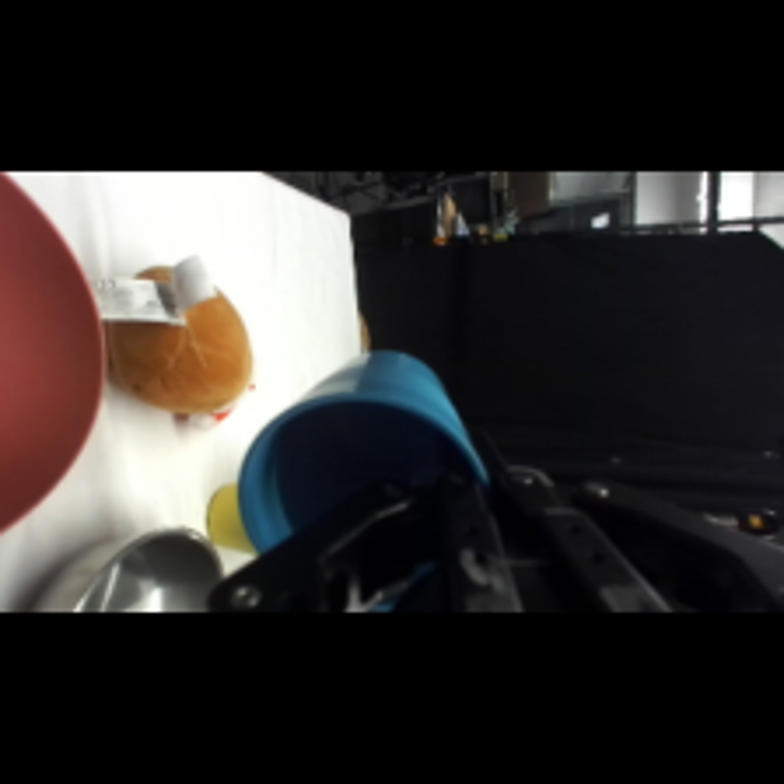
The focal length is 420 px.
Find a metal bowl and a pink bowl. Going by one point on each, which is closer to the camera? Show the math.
Metal bowl: at (173, 568), depth: about 31.8 cm
Pink bowl: at (50, 323), depth: about 20.9 cm
Comparison: 20.9 < 31.8
Answer: pink bowl
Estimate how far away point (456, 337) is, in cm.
119.7
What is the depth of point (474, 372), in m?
1.203
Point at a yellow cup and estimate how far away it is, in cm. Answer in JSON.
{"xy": [225, 519], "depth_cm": 38.1}
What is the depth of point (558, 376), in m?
1.160
